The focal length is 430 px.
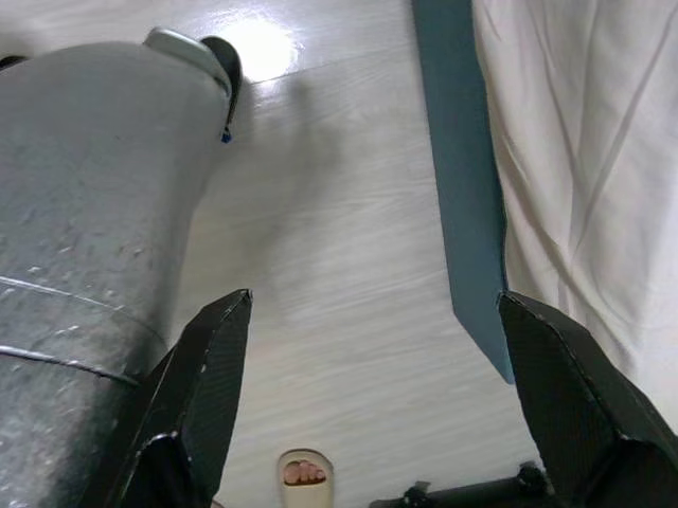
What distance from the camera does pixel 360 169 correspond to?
618 millimetres

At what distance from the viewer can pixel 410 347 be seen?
0.77 m

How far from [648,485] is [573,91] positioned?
0.758 ft

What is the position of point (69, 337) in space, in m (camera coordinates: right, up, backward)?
(-0.049, -0.016, -0.077)

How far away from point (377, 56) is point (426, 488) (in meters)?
0.85

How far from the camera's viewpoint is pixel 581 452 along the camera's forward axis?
75 millimetres

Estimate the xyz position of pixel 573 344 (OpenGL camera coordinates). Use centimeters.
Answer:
(4.4, -1.8, -8.1)

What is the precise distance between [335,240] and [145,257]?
0.56 m

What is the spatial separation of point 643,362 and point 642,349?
0.41 inches

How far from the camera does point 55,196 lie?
0.306 feet

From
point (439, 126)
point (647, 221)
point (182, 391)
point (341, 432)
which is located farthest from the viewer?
point (341, 432)

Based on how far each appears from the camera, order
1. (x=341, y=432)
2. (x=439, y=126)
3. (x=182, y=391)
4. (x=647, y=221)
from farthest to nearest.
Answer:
1. (x=341, y=432)
2. (x=439, y=126)
3. (x=647, y=221)
4. (x=182, y=391)

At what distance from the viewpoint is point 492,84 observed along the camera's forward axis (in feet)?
0.96

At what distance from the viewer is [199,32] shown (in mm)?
529

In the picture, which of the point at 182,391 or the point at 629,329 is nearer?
the point at 182,391

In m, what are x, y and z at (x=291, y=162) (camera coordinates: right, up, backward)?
(-0.067, 0.120, -0.599)

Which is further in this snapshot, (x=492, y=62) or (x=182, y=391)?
(x=492, y=62)

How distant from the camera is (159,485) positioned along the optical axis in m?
0.07

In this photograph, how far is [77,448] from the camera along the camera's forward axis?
0.236ft

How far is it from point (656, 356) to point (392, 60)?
455 millimetres

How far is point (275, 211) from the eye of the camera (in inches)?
24.55

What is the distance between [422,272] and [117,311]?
645 mm
